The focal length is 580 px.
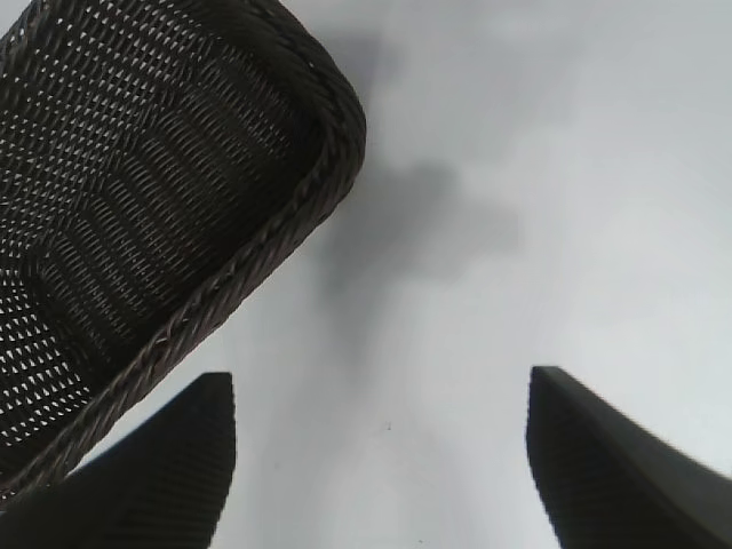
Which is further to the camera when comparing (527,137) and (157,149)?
(157,149)

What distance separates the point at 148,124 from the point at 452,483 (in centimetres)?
28.0

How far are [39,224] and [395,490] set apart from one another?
267 mm

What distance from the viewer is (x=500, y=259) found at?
0.302m

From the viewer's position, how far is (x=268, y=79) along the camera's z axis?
352 millimetres

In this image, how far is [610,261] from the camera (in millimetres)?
286

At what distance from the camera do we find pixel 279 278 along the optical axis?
1.116 ft

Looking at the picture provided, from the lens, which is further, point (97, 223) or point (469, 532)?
point (97, 223)

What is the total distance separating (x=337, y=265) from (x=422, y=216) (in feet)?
0.181

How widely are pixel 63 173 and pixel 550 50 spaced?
0.294 metres

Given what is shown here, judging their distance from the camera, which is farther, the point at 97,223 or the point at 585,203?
the point at 97,223

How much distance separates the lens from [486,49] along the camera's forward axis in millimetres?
318

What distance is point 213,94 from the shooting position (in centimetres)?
36.5

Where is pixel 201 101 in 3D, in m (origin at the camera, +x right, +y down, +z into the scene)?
(-0.105, -0.100, 0.367)

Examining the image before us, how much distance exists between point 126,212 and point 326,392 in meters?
0.174

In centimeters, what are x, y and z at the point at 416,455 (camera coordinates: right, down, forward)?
(2.4, 10.0, 30.4)

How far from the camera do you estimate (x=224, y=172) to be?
1.167ft

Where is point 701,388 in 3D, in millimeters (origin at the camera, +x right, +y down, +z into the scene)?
(150, 57, 268)

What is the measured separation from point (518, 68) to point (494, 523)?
23.2cm

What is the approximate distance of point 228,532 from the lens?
33.0 cm

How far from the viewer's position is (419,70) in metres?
0.328
